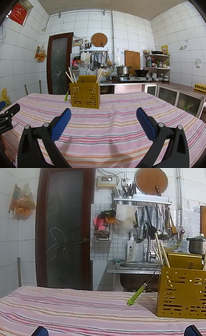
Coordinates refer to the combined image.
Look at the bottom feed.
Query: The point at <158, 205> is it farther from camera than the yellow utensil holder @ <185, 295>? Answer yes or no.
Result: yes
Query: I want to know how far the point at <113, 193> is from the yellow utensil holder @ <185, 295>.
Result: around 1.49 m
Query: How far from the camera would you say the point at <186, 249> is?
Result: around 1.63 m
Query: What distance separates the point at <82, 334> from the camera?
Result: around 0.30 m
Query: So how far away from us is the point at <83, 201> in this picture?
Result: around 1.71 m
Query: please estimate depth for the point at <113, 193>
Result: around 1.66 m
